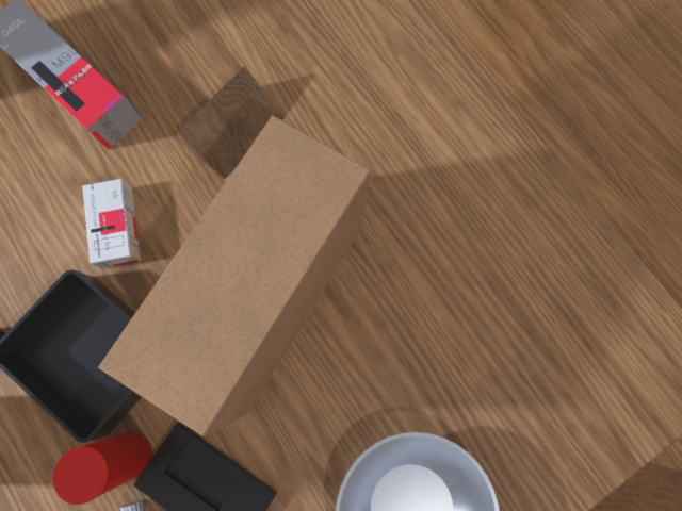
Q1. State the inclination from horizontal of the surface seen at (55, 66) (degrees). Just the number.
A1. 0

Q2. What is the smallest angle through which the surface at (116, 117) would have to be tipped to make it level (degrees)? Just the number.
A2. 90

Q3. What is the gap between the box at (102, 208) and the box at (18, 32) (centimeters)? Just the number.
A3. 4.4

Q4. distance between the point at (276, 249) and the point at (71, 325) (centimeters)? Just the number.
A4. 25.3

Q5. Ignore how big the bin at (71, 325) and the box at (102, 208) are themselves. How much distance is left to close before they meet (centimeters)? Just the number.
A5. 1.0

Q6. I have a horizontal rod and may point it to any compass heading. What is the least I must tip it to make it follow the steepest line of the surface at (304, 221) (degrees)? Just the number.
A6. 0

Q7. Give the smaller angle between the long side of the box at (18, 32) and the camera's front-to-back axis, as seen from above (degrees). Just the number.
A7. 49

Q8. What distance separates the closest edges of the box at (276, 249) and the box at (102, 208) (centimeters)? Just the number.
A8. 8.4

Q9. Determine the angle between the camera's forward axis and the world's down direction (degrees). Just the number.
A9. 13

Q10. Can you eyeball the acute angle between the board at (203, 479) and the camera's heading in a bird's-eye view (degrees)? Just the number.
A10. 58

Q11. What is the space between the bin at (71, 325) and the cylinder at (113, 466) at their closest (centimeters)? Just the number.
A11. 0.7

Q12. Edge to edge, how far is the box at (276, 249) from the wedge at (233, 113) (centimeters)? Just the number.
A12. 5.7

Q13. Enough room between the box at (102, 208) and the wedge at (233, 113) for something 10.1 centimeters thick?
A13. Nope

